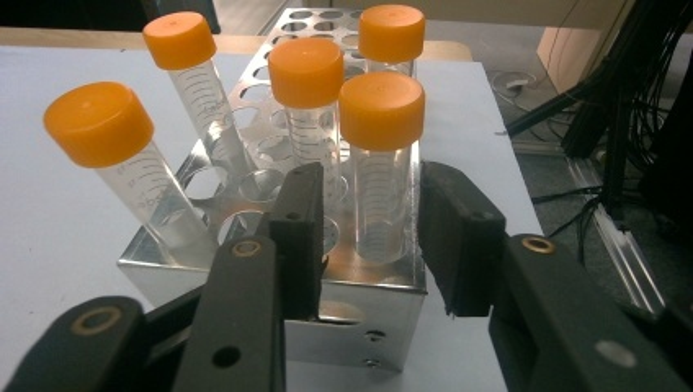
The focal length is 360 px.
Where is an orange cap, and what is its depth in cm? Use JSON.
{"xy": [97, 123], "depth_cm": 7.9}
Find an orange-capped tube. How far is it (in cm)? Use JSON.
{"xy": [381, 95], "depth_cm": 7.2}
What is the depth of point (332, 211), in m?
0.12
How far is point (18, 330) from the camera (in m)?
0.18
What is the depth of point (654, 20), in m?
0.95
